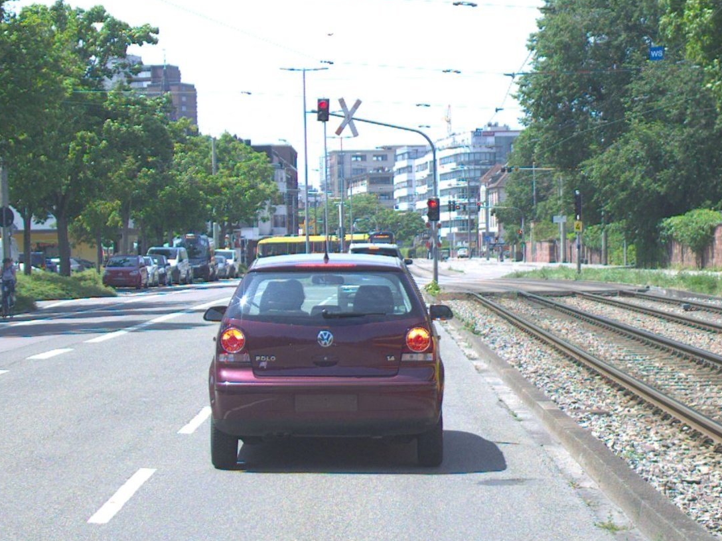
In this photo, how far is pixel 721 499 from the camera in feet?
44.1

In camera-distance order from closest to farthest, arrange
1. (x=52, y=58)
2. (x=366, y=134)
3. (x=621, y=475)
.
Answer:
1. (x=621, y=475)
2. (x=52, y=58)
3. (x=366, y=134)

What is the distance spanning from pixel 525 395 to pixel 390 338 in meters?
8.44

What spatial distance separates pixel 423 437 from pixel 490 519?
1.98 m

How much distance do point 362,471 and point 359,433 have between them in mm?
606

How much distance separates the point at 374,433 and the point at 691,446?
10.4 ft

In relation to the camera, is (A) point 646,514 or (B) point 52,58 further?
(B) point 52,58

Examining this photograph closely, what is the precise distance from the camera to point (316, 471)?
1534 centimetres

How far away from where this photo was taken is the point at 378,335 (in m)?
14.9

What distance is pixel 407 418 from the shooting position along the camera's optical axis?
48.8 ft

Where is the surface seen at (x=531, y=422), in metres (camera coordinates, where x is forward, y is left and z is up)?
(19.85, -1.49, -1.32)

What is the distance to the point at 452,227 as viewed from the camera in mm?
74399

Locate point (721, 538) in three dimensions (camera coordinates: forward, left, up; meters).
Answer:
(11.01, -1.75, -1.29)

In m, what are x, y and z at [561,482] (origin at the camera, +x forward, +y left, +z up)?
(14.85, -1.31, -1.38)

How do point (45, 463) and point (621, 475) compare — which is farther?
point (45, 463)

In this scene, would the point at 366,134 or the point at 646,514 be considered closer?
the point at 646,514

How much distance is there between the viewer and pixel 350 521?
1277 cm

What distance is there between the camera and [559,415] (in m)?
19.5

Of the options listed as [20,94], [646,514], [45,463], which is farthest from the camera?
[20,94]

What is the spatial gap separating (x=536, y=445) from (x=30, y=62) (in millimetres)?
49283

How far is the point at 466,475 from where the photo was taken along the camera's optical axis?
50.1ft

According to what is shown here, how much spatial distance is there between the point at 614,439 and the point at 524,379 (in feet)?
25.9

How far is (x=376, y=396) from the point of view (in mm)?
14730
